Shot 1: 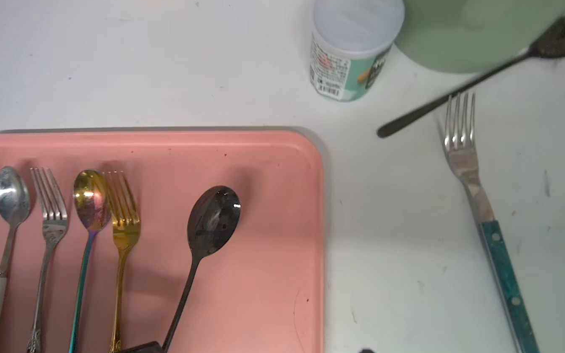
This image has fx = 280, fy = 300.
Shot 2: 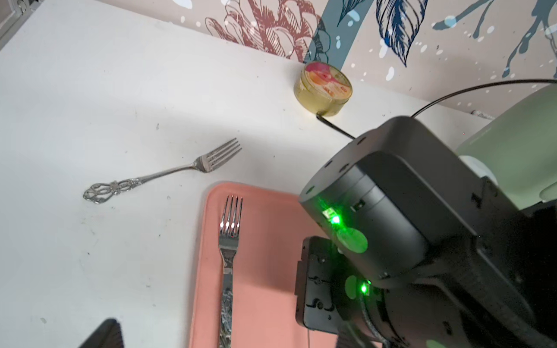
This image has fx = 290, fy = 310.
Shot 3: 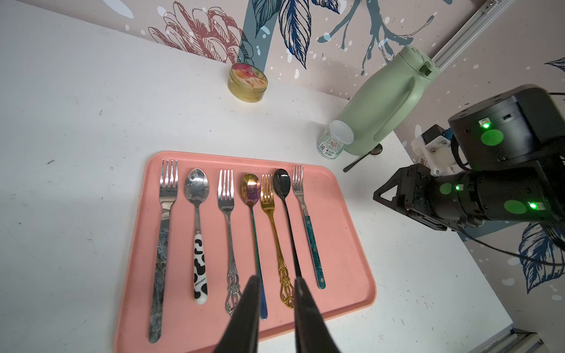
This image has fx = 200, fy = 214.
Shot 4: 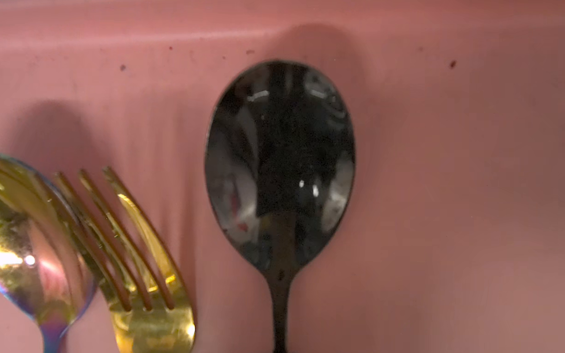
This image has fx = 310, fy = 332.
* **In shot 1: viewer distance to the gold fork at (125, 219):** 25 cm
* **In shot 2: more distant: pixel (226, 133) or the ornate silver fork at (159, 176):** pixel (226, 133)
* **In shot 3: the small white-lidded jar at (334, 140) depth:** 48 cm
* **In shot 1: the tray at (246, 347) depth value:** 22 cm
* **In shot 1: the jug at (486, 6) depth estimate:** 21 cm
